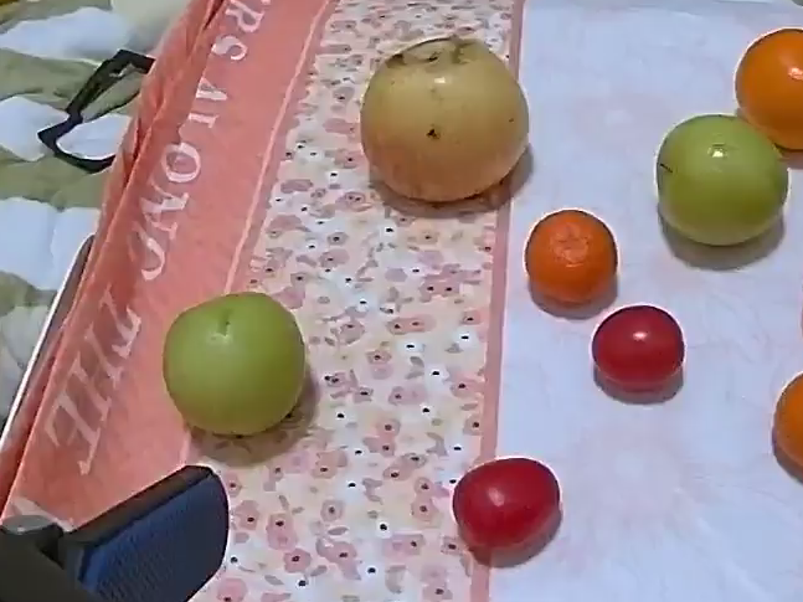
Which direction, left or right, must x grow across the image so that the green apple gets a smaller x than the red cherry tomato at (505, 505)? right
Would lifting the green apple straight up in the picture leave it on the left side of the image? yes
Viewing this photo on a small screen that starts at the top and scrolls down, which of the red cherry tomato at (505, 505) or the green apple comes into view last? the red cherry tomato
